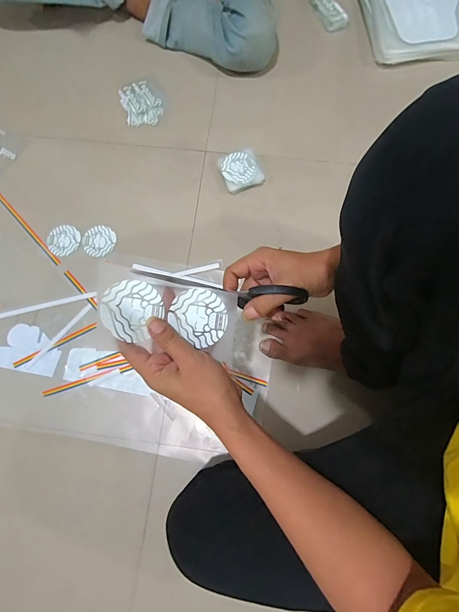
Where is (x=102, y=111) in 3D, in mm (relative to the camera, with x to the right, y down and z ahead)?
(-285, -435, 768)

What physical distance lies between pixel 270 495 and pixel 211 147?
666mm

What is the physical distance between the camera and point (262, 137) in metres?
0.715

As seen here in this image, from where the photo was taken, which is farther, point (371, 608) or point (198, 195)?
point (198, 195)

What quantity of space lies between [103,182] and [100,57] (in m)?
0.327

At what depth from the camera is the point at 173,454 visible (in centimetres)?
56.7

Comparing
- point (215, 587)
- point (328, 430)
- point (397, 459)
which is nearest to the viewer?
point (397, 459)

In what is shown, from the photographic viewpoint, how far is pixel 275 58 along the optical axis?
0.782 m

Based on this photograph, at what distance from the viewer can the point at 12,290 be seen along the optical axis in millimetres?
640

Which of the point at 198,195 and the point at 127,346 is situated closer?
the point at 127,346

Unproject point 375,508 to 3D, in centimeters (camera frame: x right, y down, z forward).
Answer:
(15.9, 22.1, 35.0)

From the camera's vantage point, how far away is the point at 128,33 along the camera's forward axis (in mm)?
802

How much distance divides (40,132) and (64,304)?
0.405 m

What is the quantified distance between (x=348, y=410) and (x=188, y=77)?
78.4 cm

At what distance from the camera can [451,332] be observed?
28.0 cm

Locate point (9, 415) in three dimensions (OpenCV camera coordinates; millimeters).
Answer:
(-398, 200, 590)

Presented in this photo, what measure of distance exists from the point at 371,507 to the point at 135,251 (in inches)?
22.73

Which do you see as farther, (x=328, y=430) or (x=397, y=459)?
(x=328, y=430)

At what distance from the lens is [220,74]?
774mm

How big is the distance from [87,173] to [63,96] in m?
0.222

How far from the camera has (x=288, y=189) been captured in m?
0.696

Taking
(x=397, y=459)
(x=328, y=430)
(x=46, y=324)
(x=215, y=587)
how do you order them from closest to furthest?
(x=397, y=459) < (x=215, y=587) < (x=328, y=430) < (x=46, y=324)

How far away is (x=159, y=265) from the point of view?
66.5cm
